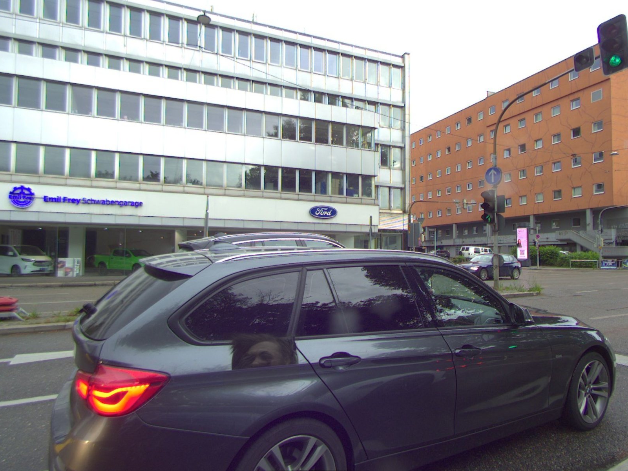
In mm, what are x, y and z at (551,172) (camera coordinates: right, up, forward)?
(34541, 8816, 56351)

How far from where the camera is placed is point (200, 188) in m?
24.2

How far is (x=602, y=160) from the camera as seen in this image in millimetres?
50018

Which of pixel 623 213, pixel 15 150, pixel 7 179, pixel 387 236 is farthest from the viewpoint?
pixel 623 213

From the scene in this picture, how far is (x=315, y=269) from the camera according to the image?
2.25 metres

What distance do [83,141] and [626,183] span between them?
200 feet

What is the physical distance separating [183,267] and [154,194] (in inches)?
911

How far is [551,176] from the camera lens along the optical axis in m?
56.4

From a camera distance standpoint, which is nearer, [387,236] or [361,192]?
[361,192]

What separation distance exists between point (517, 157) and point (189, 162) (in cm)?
5407

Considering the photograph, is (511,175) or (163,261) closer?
(163,261)

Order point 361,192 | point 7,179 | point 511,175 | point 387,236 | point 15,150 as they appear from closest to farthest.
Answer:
point 7,179, point 15,150, point 361,192, point 387,236, point 511,175

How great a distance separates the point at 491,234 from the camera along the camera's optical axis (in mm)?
66064

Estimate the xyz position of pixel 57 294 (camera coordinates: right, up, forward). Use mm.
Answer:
(-7991, -1761, 12002)

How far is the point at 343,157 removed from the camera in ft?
92.8

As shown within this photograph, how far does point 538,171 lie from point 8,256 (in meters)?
63.7

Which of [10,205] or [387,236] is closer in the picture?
[10,205]

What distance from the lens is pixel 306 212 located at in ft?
87.9

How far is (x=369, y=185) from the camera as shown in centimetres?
2897

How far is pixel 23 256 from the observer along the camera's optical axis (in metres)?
23.0

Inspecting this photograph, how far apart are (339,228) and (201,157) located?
1048 cm

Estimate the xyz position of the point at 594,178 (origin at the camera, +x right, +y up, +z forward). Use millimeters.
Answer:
(36757, 7107, 50822)

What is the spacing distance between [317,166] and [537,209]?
45619 millimetres
